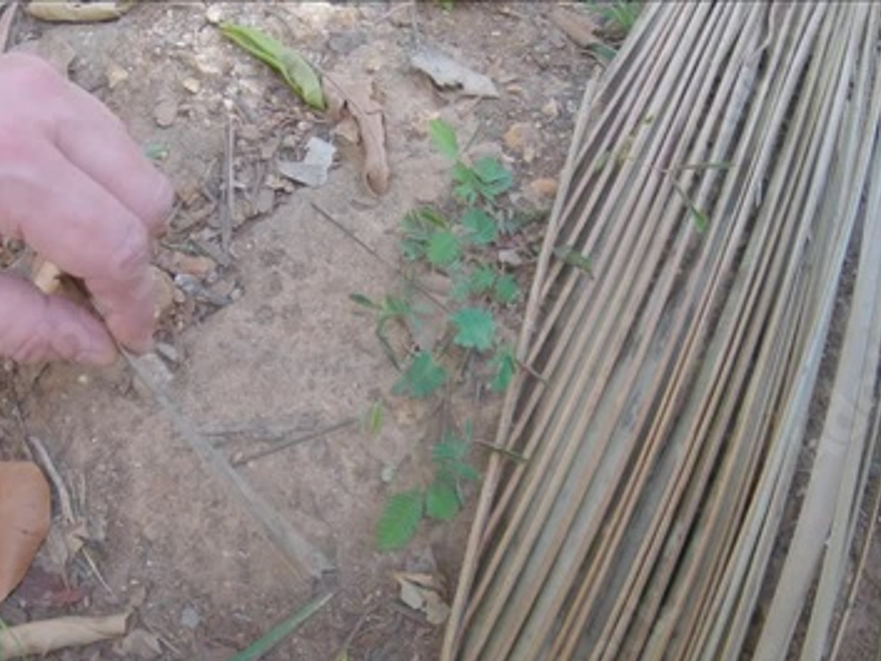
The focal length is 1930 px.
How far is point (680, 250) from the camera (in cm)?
84.1
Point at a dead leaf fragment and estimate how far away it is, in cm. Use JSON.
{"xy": [13, 644], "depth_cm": 77.2}
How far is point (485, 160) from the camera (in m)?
0.873
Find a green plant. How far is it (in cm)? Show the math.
Location: (462, 325)
Edge pixels: (403, 545), (452, 130)
Size in the image = √((452 - 403)² + (545 - 130)²) = 418 px
True size ≈ 18.0 cm
Distance = focal length × true size / size in the image = 1930 × 18.0 / 418 = 83.1 cm
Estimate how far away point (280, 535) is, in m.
0.788
